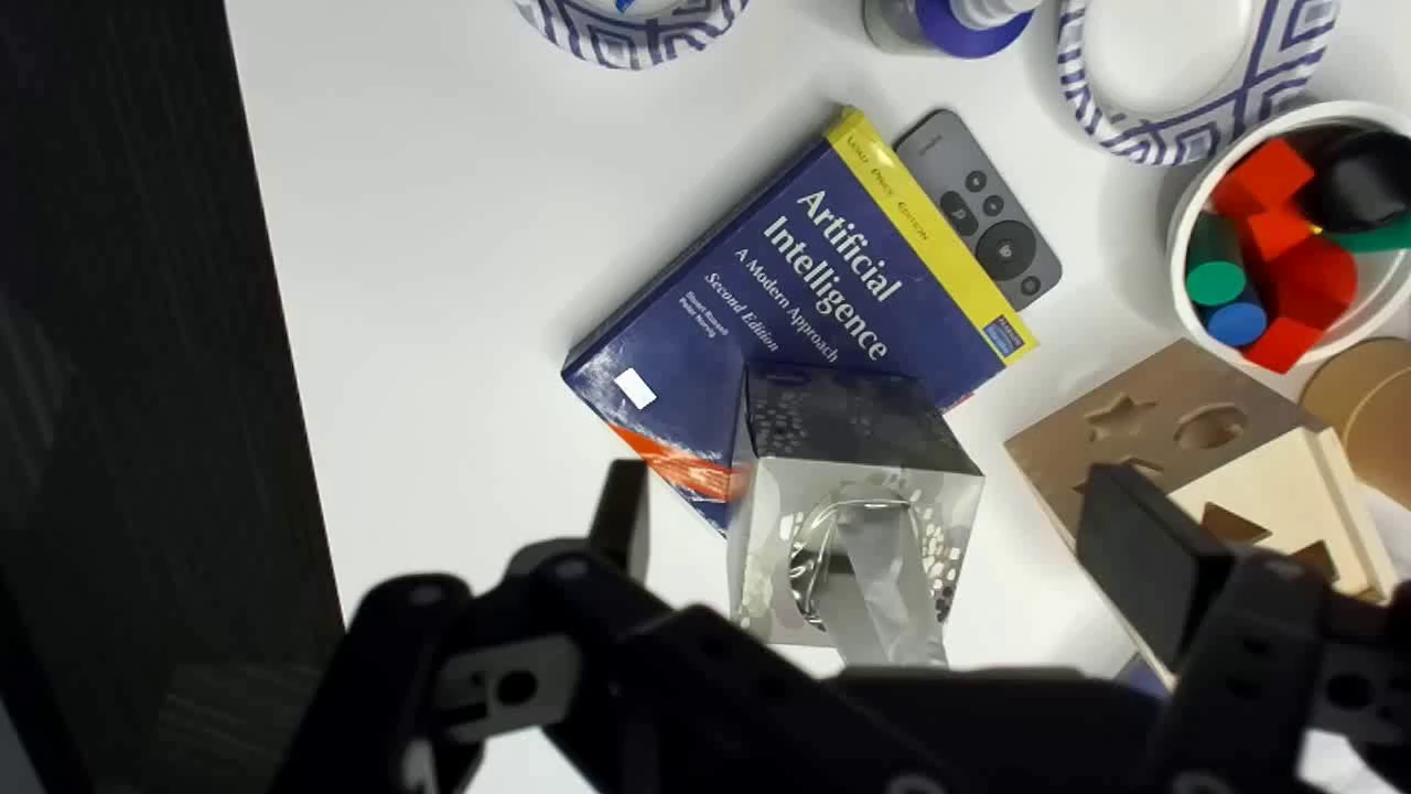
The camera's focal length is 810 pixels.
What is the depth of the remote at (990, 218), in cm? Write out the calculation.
True span ≈ 13.9 cm
Opposite edges: (919, 125), (1047, 291)
Span in pixels = sqrt((1047 - 919)^2 + (291 - 125)^2) = 210 px
Distance = focal length * true span / span in pixels = 810 * 13.9 / 210 = 53.6 cm
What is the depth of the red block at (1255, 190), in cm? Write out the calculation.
True span ≈ 5.1 cm
Opposite edges: (1227, 216), (1297, 152)
Span in pixels = sqrt((1297 - 1227)^2 + (216 - 152)^2) = 95 px
Distance = focal length * true span / span in pixels = 810 * 5.1 / 95 = 43.5 cm
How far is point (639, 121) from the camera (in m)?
0.486
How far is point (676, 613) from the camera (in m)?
0.098
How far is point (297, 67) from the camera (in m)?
0.470
